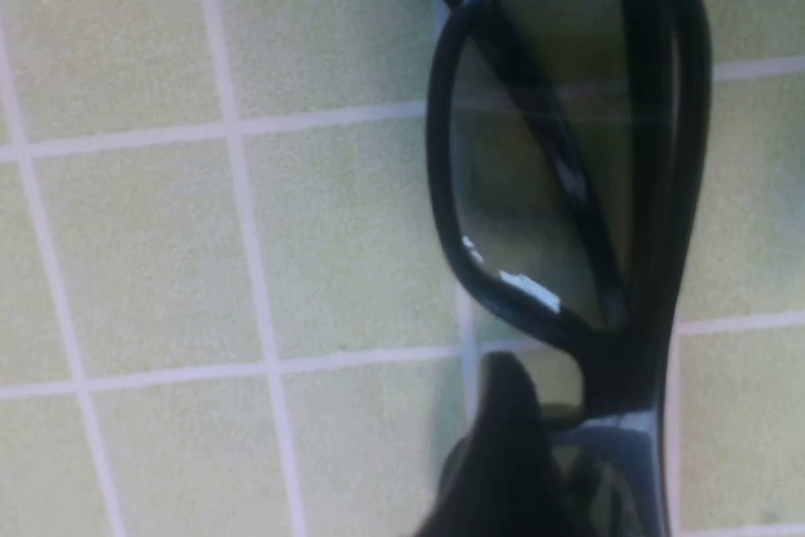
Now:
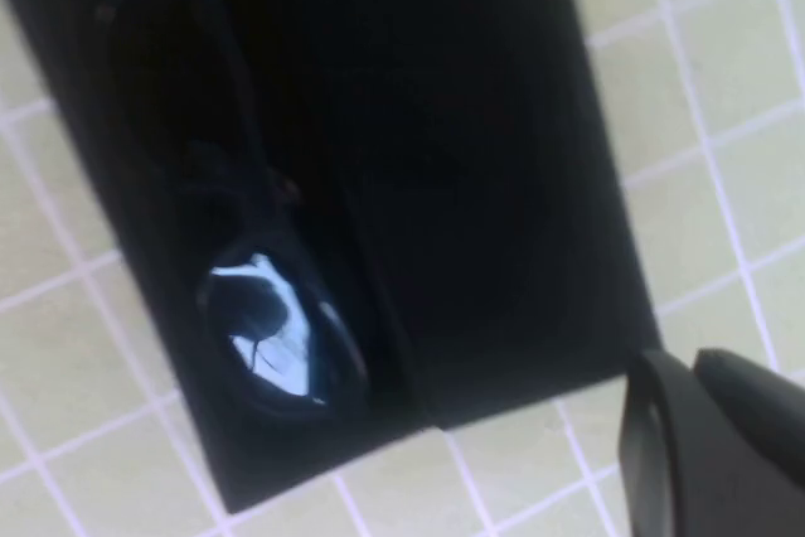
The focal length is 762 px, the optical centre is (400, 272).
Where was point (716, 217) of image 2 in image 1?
out of view
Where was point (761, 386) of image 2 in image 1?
on the gripper
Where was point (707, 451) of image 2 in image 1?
on the gripper
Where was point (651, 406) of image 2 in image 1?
on the gripper
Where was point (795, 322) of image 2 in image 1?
out of view
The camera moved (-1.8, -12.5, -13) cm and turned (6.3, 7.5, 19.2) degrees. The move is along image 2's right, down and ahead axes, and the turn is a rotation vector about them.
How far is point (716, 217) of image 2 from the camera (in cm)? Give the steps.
In image 1: out of view, so can't triangulate
Estimated depth ≈ 27.7 cm
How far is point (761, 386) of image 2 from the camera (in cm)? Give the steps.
In image 1: it moves with the camera, so can't triangulate
Estimated depth ≈ 9.6 cm
